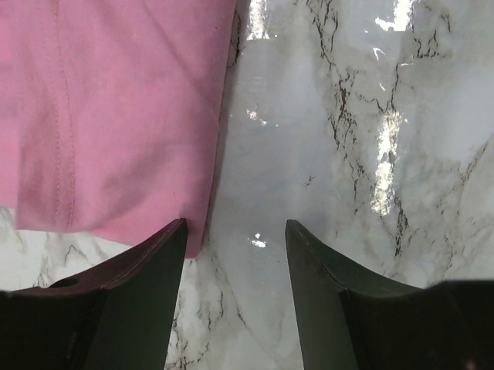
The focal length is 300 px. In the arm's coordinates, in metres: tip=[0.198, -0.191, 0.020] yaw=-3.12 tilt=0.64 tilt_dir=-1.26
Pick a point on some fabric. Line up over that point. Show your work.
Fabric: at (112, 82)
Going straight down, the gripper lands at: (240, 220)
Gap right in the image ≈ -0.048 m
Gap up in the image ≈ 0.067 m
Image right, in the arm's axes = (cos(yaw), sin(yaw)) = (cos(-3.12), sin(-3.12)) = (-1.000, -0.022)
Image up, in the arm's axes = (-sin(yaw), cos(yaw)) = (0.022, -1.000)
Move = gap right * image right + gap up * image up = -0.048 * (-1.000, -0.022) + 0.067 * (0.022, -1.000) = (0.049, -0.066) m
New position = tip + move = (0.198, -0.191) + (0.049, -0.066) = (0.247, -0.257) m
Distance to move = sqrt(0.049^2 + (-0.066)^2) = 0.082 m
Lined up already (within 0.02 m)? 0.082 >= 0.02, so no
